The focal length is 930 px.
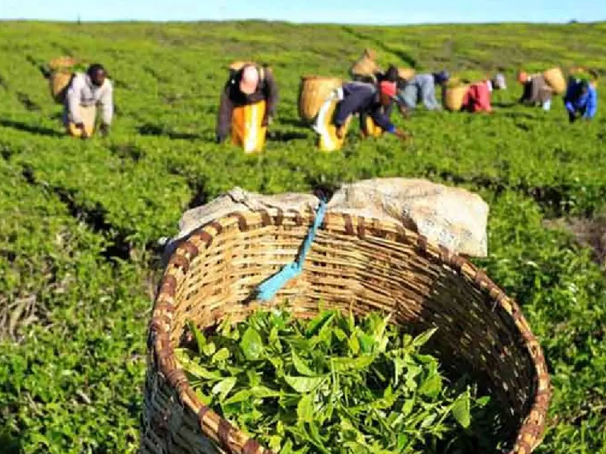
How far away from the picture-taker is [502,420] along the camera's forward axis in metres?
2.17

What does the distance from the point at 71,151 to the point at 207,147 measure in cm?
141

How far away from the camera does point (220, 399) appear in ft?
6.68

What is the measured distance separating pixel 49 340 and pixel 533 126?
11.0m

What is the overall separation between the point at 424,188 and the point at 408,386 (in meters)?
0.88

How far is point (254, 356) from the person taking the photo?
7.24 feet

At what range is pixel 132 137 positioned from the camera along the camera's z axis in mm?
10121

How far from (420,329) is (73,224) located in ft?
13.2

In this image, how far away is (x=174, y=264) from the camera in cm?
205

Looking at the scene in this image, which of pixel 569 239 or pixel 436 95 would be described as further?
pixel 436 95

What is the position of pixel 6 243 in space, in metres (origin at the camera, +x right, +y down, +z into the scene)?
(-1.79, 0.10, 5.65)

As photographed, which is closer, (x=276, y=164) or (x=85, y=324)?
(x=85, y=324)

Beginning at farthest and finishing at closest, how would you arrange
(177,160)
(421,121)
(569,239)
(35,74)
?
(35,74) → (421,121) → (177,160) → (569,239)

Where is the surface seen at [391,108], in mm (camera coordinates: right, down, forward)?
(1225, -1642, 12953)

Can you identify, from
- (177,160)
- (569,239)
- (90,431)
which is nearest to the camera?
(90,431)

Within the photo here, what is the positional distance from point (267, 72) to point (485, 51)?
31465 millimetres

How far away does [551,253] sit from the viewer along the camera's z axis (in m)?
6.04

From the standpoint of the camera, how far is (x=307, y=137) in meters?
12.8

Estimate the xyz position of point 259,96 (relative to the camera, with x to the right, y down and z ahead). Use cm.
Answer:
(-52, -156, 1121)

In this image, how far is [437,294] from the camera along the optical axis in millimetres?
2470

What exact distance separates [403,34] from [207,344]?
46.1m

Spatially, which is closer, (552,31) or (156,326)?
(156,326)

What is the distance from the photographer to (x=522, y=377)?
205 cm
